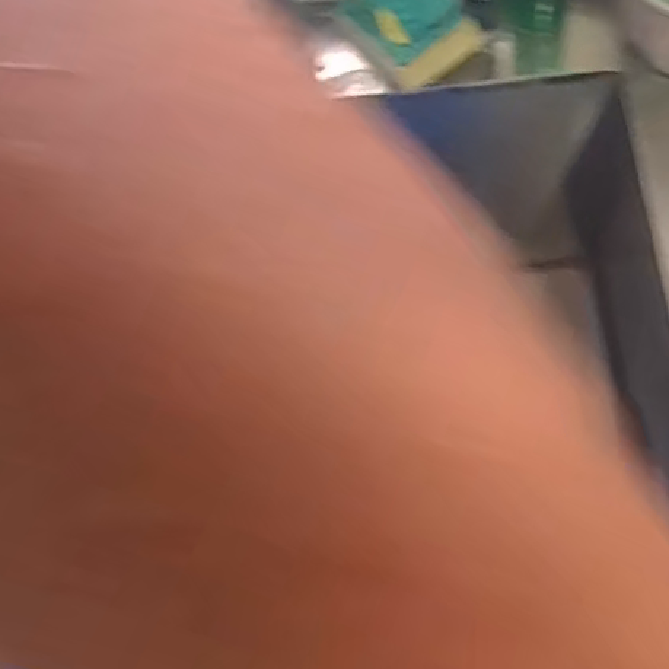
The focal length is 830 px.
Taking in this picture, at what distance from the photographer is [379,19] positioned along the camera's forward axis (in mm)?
595

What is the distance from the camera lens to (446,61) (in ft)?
1.95

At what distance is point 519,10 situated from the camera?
0.60m

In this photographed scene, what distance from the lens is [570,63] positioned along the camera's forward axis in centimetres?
66.8

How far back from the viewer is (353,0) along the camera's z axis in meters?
0.63
